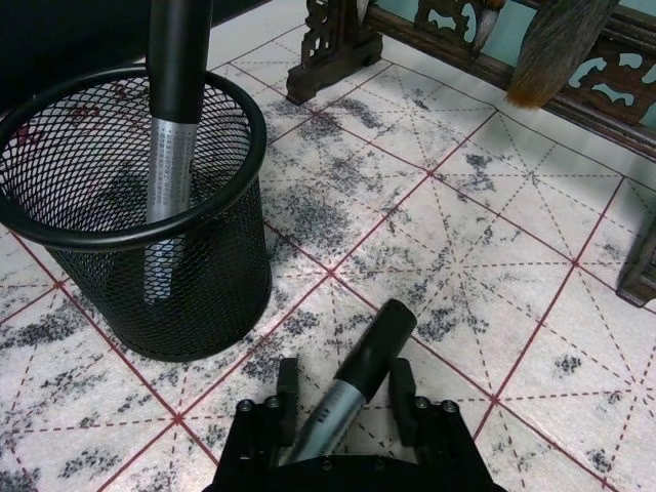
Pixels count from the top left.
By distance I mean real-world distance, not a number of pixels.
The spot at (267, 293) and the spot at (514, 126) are 227 mm apart.
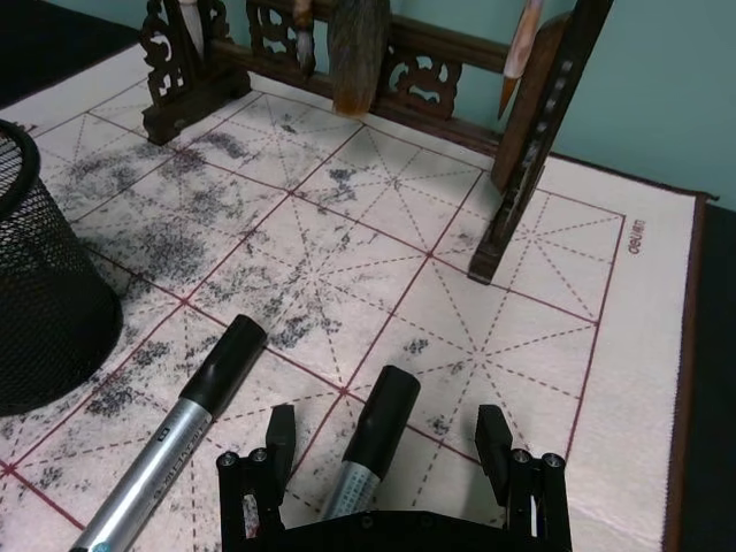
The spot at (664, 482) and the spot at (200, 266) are 247 mm apart.
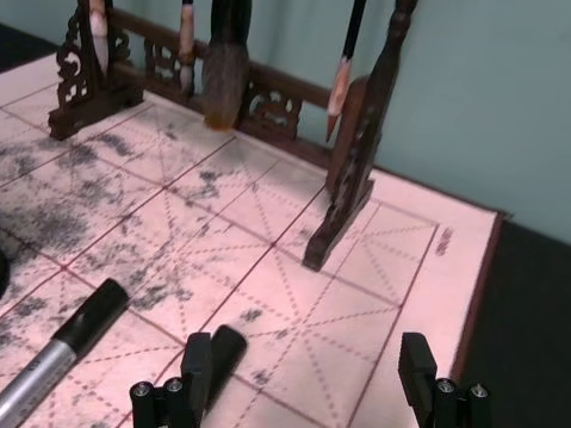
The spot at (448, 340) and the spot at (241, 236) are 156 mm apart.
